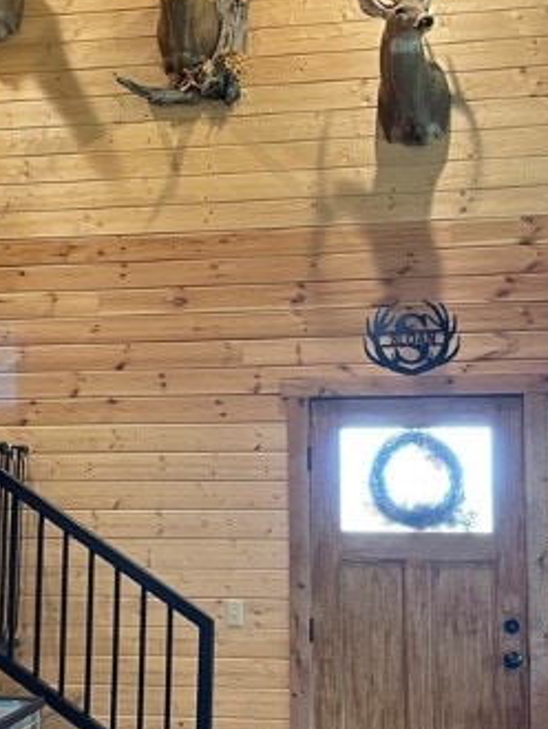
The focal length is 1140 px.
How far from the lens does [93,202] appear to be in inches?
207

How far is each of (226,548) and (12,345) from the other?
4.51 feet

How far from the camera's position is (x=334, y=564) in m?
4.97

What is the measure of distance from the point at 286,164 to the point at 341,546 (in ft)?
5.65

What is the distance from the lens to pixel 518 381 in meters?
4.95

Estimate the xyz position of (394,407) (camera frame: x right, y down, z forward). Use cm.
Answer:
(52, 19, 504)

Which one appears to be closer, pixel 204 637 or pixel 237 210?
pixel 204 637

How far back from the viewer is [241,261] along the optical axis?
16.9 feet

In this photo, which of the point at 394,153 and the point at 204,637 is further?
the point at 394,153

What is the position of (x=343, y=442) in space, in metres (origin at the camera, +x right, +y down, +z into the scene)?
(0.30, 0.35, 5.06)

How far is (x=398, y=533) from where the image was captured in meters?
4.97

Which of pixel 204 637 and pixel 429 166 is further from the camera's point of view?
pixel 429 166

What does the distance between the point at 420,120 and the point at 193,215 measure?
1.07 metres

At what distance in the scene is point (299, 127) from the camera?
5193 millimetres

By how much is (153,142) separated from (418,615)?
2430 mm

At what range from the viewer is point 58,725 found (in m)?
4.48

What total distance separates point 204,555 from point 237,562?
0.50 feet

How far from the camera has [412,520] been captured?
498 centimetres

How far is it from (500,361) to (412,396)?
0.40 metres

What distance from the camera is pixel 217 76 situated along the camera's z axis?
511 centimetres

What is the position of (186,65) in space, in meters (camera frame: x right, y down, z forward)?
(-0.40, -1.34, 5.16)
